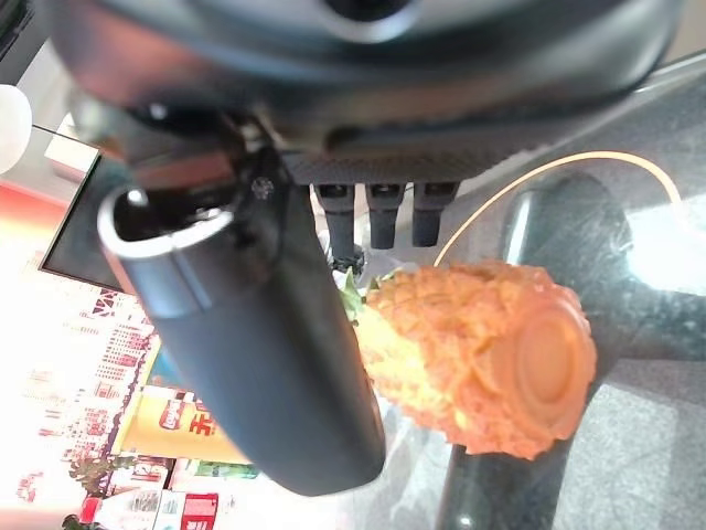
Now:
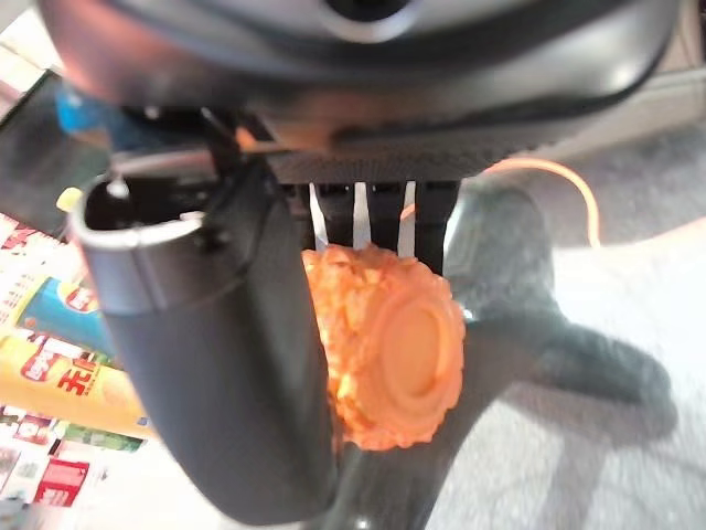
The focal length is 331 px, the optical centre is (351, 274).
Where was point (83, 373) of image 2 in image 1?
[206, 416]
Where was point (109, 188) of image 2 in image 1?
on the gripper
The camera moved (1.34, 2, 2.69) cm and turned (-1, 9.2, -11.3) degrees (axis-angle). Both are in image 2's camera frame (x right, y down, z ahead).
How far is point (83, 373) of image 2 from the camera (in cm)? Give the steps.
Same point in image 1: (206, 416)
Lens distortion: small
Corrected for the turn = (206, 416) rotated by (1, -9.2, 11.3) degrees = (111, 383)
Parallax in x = 111 - 83 = 28 px
Pixels from centre = 111 - 351 = -240 px
Depth = (focal length * move right - pixels from centre * move ahead) / parallax = (331 * 1.34 - (-240) * 2.69) / 28 = (443.54 - (-645.6)) / 28 = 1089.14 / 28 = 38.9 cm
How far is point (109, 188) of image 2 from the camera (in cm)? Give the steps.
Same point in image 1: it moves with the camera, so can't triangulate
Estimated depth: about 5.1 cm
